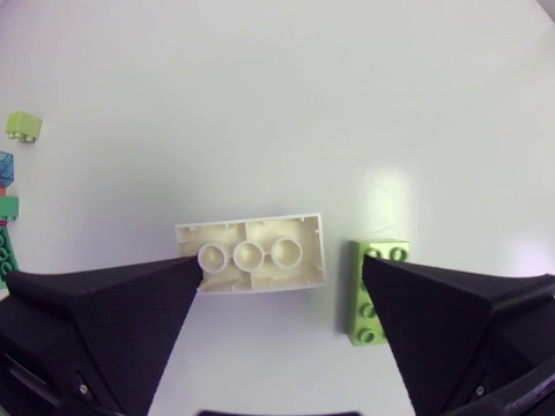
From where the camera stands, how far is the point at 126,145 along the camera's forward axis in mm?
163

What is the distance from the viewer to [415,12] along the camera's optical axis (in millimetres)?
162

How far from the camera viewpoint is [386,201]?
15.6 cm

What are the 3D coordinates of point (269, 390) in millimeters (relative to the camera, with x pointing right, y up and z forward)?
(-6, -128, 152)

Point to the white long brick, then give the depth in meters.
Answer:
[252, 254], 0.112 meters

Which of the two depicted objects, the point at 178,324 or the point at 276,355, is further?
the point at 276,355

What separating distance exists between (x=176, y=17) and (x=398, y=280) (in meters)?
0.241

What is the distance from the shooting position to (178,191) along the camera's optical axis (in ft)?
0.526

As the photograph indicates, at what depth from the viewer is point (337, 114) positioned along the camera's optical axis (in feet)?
0.522

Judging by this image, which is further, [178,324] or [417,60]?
[417,60]

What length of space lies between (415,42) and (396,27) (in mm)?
20

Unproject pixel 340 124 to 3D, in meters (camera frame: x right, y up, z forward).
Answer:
(0.040, 0.053, 0.159)

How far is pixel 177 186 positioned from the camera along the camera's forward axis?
16.0 centimetres

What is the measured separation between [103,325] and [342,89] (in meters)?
0.177

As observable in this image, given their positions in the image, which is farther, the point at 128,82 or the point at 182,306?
the point at 128,82

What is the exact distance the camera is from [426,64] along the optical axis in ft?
0.521

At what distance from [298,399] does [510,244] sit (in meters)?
0.203

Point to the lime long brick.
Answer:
(362, 321)

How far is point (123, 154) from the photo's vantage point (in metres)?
0.163
